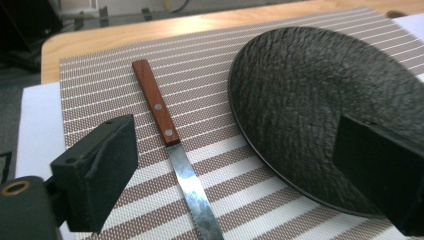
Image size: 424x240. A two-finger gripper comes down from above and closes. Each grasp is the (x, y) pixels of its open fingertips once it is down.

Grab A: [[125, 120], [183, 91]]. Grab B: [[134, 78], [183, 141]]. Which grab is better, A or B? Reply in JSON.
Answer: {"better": "A", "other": "too_narrow"}

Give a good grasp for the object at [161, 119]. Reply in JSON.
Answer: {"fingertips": [[137, 114], [175, 102]]}

